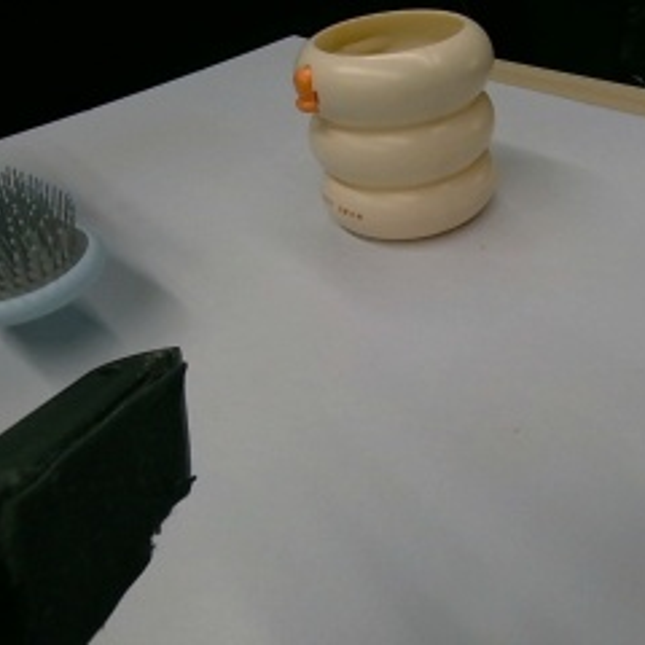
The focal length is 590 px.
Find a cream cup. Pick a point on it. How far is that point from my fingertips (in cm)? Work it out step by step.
Where the fingertips would meet: at (459, 356), depth ≈ 11.2 cm
Cream cup: at (391, 68), depth ≈ 26.6 cm
Forward = object depth - fingertip depth = 26.6 - 11.2 = 15.4 cm
Right of the fingertips ≈ -1.9 cm
Down from the fingertips ≈ -12.3 cm
Total distance = √(forward² + right² + down²) = √(15.4² + (-1.9)² + (-12.3)²) = 19.8 cm
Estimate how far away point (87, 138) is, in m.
0.508
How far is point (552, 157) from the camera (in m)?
0.384
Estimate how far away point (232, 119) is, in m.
0.502
